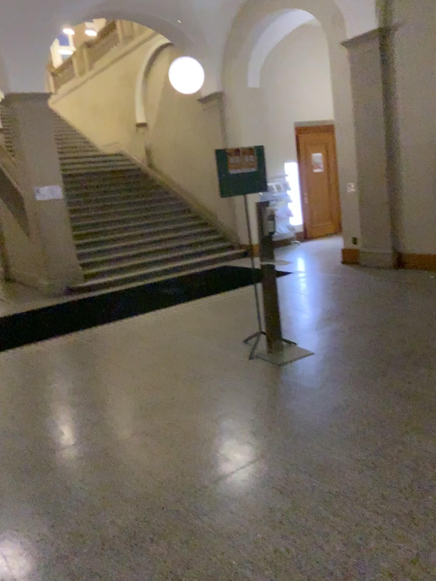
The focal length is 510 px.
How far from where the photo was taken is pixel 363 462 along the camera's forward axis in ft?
8.72

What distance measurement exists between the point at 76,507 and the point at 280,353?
2.27 metres

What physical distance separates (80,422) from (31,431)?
0.33m

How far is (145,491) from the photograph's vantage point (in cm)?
264

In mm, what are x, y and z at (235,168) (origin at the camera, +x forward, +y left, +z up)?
(4405, -152, 1070)

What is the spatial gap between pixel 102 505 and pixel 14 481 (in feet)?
2.12

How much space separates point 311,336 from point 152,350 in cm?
151

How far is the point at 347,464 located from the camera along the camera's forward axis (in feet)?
8.71

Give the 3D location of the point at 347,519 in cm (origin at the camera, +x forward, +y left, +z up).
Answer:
(226, -57, -101)

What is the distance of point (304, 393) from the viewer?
3571mm

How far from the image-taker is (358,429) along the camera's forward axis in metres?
2.99

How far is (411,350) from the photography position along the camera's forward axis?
4074 millimetres

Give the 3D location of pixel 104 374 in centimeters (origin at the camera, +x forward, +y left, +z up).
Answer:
(439, 98, -73)

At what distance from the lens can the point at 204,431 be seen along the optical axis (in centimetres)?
319

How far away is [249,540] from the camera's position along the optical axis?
221 cm

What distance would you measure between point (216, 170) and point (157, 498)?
110 inches

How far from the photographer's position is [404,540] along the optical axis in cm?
209

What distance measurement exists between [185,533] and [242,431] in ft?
3.04
